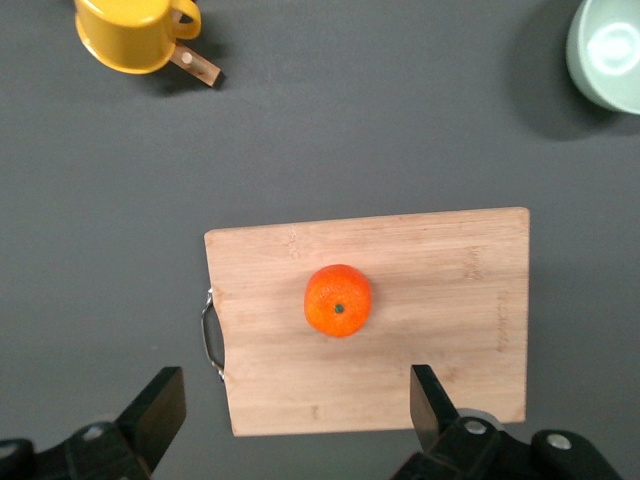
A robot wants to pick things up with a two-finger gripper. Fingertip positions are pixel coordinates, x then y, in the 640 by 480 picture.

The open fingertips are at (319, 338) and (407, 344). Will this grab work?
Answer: No

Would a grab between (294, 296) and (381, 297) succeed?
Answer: Yes

